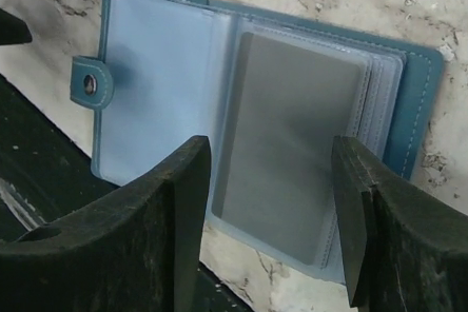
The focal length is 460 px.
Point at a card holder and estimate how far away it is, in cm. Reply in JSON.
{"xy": [260, 79], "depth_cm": 18.6}
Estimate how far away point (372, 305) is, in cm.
9.0
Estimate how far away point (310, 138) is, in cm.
18.0
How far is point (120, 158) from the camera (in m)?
0.228
